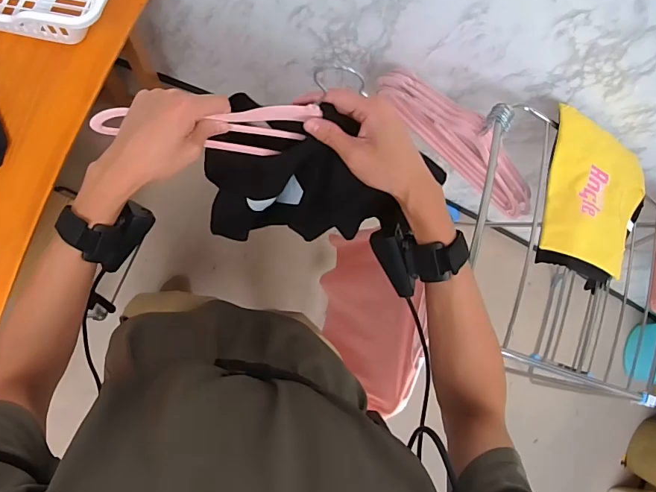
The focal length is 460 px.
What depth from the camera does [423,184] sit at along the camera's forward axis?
0.395 meters

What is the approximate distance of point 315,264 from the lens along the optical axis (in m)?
1.533

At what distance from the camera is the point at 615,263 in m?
0.833

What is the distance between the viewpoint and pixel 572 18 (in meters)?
0.645

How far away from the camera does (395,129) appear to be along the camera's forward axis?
38.4cm

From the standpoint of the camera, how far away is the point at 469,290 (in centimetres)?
40.8

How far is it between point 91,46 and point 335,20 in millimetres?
497

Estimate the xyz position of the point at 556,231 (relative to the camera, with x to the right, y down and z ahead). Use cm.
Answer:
(44.2, -1.6, 80.0)

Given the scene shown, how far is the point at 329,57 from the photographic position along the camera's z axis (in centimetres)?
99.8

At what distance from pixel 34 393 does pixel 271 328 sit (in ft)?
0.908

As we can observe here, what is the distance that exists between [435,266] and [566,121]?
23.24 inches

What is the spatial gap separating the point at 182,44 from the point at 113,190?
94.4 cm

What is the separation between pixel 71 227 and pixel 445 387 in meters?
0.375

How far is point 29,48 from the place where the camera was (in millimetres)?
623

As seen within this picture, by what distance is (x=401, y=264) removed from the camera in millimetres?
443

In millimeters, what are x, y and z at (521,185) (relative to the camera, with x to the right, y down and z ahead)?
(422, -116, 920)

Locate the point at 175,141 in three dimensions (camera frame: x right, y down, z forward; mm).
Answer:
(-127, -88, 364)
